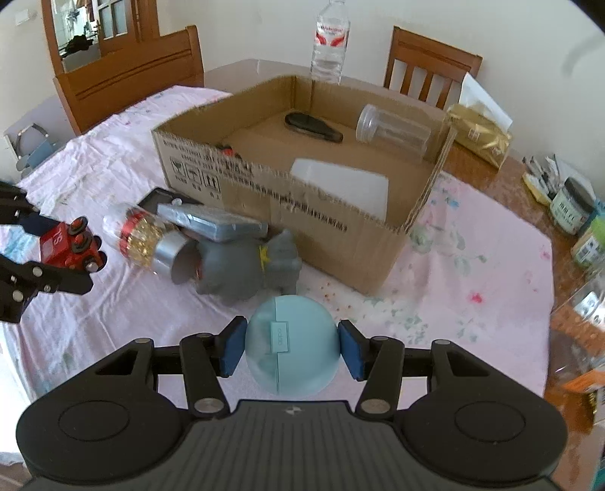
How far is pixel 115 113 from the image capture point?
496mm

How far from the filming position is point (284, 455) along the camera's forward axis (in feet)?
0.138

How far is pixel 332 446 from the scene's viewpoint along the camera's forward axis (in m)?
0.044

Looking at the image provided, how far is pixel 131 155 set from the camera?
1.074ft

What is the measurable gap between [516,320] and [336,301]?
18.7 centimetres

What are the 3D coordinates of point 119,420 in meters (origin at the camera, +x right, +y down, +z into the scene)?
(-0.037, 0.034, 0.044)

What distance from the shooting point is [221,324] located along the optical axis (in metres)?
0.201

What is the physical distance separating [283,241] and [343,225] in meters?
0.044

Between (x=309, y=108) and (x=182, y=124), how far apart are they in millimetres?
208

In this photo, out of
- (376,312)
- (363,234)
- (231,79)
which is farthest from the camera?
(231,79)

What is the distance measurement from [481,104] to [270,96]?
1.135ft

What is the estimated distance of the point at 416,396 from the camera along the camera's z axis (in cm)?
17.1

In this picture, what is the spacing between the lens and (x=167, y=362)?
3.35 inches

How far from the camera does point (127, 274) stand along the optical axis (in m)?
0.221

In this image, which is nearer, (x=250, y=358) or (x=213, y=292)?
(x=250, y=358)

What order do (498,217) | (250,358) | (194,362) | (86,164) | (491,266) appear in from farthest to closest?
(86,164), (498,217), (491,266), (250,358), (194,362)

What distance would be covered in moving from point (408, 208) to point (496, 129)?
0.953 feet

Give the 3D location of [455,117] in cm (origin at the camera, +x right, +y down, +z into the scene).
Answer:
(28.1, -24.5, 38.3)

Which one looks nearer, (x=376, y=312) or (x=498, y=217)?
(x=376, y=312)

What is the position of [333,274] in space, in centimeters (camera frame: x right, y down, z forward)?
(3.2, 1.2, 22.0)

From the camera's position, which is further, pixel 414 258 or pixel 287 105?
pixel 287 105

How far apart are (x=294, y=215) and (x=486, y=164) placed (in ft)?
1.304

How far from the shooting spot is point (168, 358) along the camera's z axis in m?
0.085
